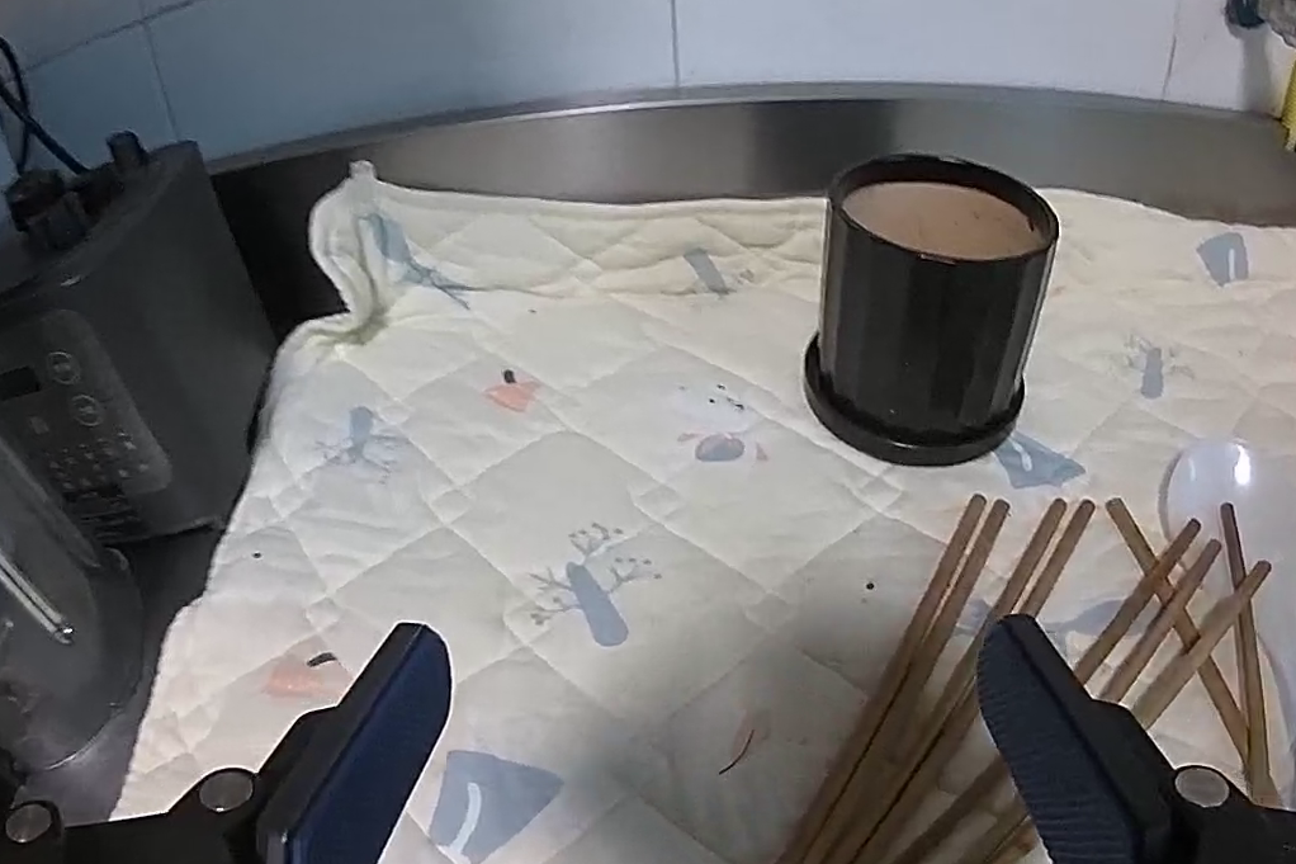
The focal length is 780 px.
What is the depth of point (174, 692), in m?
0.263
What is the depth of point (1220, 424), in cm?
36.7
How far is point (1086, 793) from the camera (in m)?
0.074
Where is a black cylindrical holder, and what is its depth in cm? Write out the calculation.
Pixel: (952, 348)
Edges: (822, 293), (1034, 330)
Size in the image = √((1034 − 822)² + (330 − 293)²) = 215 px
Physical size ≈ 9.5 cm
Distance from the camera = focal length × physical size ÷ size in the image = 780 × 9.5 ÷ 215 = 34.5 cm
